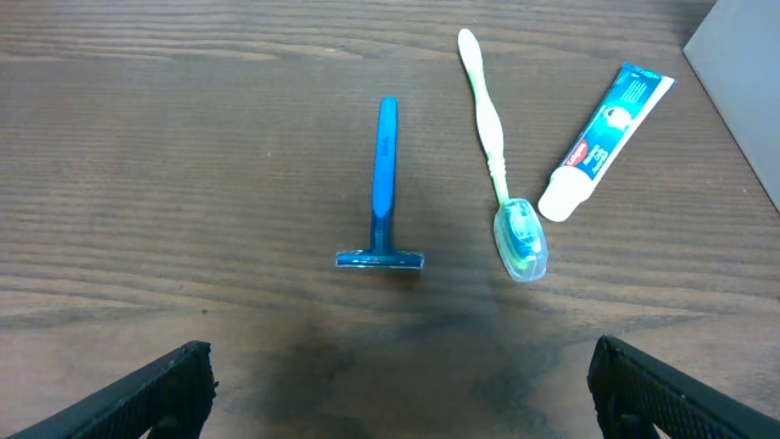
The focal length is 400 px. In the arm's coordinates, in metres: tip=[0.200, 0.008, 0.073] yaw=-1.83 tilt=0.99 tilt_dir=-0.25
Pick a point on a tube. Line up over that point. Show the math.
Tube: pixel (640, 87)
Going straight down, the gripper lands at: (391, 401)
Error right in the picture ≈ 0.151 m
Error up in the picture ≈ 0.175 m
Picture right, in the arm's axes = (cos(yaw), sin(yaw)) = (cos(-1.83), sin(-1.83)) = (-0.256, -0.967)
Picture up, in the arm's axes = (-sin(yaw), cos(yaw)) = (0.967, -0.256)
Move = error right * picture right + error up * picture up = 0.151 * (-0.256, -0.967) + 0.175 * (0.967, -0.256) = (0.131, -0.191) m
Goal = tip + move = (0.200, 0.008) + (0.131, -0.191) = (0.331, -0.183) m
Length of the move = sqrt(0.131^2 + (-0.191)^2) = 0.232 m
Already lined up (within 0.02 m)? 0.232 >= 0.02, so no
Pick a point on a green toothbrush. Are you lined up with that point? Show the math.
Green toothbrush: pixel (521, 243)
Going straight down, the gripper lands at: (391, 401)
Error right in the picture ≈ 0.060 m
Error up in the picture ≈ 0.066 m
Picture right, in the arm's axes = (cos(yaw), sin(yaw)) = (cos(-1.83), sin(-1.83)) = (-0.256, -0.967)
Picture up, in the arm's axes = (-sin(yaw), cos(yaw)) = (0.967, -0.256)
Move = error right * picture right + error up * picture up = 0.060 * (-0.256, -0.967) + 0.066 * (0.967, -0.256) = (0.048, -0.075) m
Goal = tip + move = (0.200, 0.008) + (0.048, -0.075) = (0.248, -0.067) m
Length of the move = sqrt(0.048^2 + (-0.075)^2) = 0.089 m
Lined up (within 0.02 m)? 0.089 >= 0.02, so no
